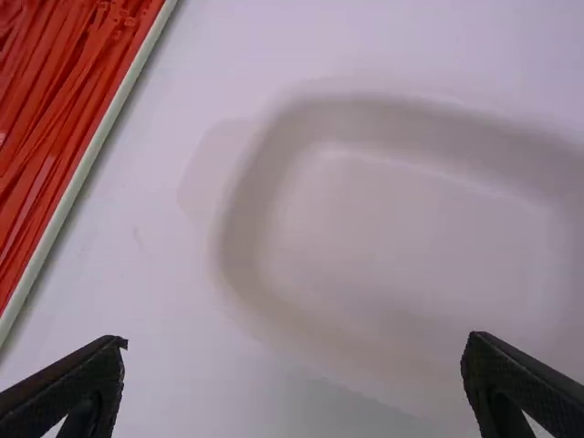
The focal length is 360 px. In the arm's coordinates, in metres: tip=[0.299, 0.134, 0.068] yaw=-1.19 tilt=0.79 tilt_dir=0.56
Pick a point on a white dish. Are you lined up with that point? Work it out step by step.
White dish: pixel (394, 225)
Spot straight below the gripper: (329, 349)
Offset right in the picture ≈ 0.038 m
Offset up in the picture ≈ 0.066 m
Picture right, in the arm's axes = (cos(yaw), sin(yaw)) = (cos(-1.19), sin(-1.19)) = (0.372, -0.928)
Picture up, in the arm's axes = (-sin(yaw), cos(yaw)) = (0.928, 0.372)
Move = offset right × picture right + offset up × picture up = 0.038 × (0.372, -0.928) + 0.066 × (0.928, 0.372) = (0.075, -0.011) m
Target = tip + move = (0.299, 0.134) + (0.075, -0.011) = (0.374, 0.123) m
Length of the move = √(0.075² + (-0.011)²) = 0.076 m
Lined up (within 0.02 m)? 0.076 ≥ 0.02, so no
